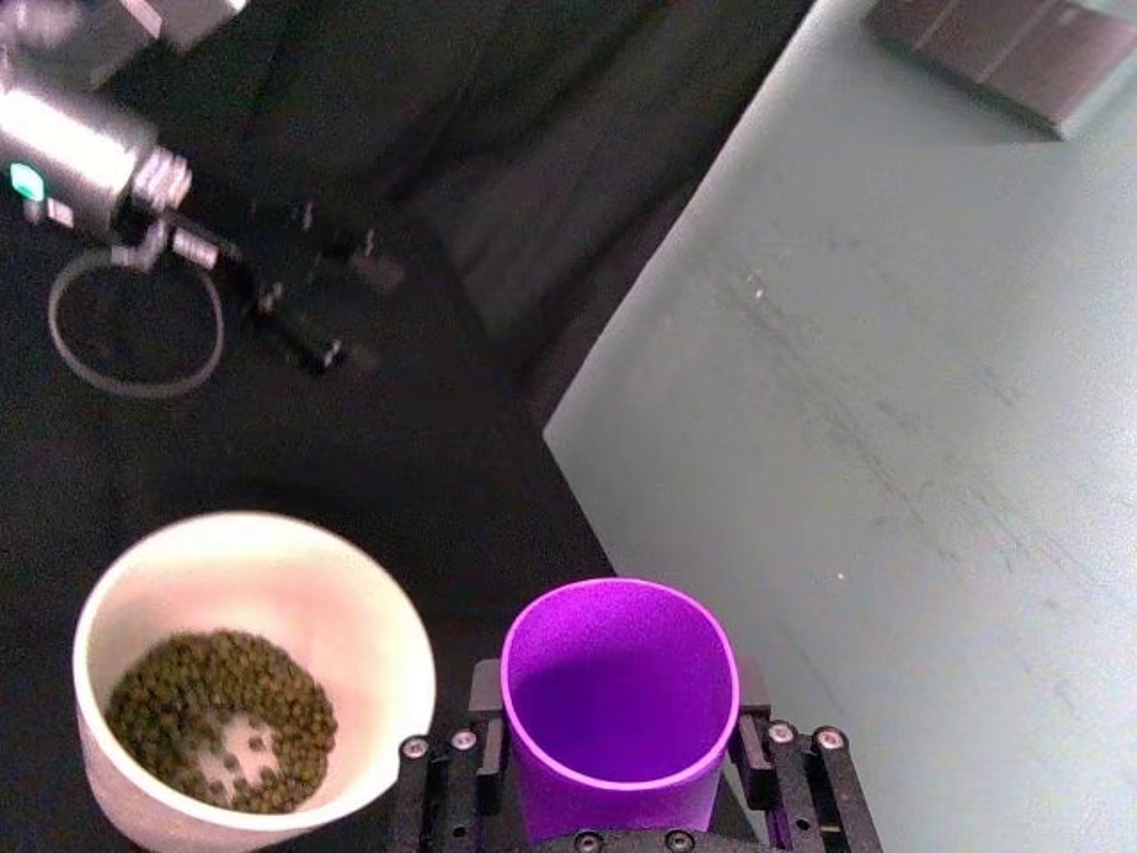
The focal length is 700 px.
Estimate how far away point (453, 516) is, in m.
0.508
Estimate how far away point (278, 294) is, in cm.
38.0
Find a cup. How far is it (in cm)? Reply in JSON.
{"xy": [278, 578], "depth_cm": 32.0}
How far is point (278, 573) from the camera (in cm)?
31.9
